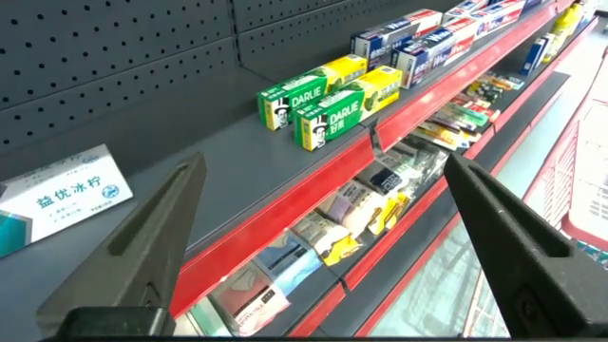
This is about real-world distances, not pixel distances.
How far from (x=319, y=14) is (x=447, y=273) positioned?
1136mm

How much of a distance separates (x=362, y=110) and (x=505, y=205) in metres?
0.342

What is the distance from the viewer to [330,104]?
391mm

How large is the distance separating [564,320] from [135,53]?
560 millimetres

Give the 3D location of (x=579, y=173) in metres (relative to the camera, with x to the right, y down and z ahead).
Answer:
(0.596, -0.009, 0.687)

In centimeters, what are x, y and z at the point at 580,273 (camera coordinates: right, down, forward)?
(7.0, 2.4, 8.0)

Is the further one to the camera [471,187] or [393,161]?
[393,161]

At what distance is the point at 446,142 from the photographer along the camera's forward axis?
42.56 inches

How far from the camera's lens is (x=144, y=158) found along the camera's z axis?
407 millimetres

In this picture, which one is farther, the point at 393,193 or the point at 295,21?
the point at 393,193

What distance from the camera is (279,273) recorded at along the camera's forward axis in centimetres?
69.6

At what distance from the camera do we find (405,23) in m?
0.587

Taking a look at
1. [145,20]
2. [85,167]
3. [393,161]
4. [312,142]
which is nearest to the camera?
[85,167]

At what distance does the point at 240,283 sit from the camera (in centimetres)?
68.4

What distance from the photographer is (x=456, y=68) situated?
57.5 centimetres

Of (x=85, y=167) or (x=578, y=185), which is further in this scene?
(x=578, y=185)

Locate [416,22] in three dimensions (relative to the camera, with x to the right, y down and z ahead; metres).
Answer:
(0.212, -0.294, 0.598)

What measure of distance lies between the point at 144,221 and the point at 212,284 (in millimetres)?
235

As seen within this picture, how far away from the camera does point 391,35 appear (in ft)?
1.818

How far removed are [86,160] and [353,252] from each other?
0.617 m

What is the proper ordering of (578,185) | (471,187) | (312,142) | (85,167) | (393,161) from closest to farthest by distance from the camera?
(471,187) < (85,167) < (312,142) < (578,185) < (393,161)

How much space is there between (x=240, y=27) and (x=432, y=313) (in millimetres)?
1190

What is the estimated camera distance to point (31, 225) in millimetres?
307
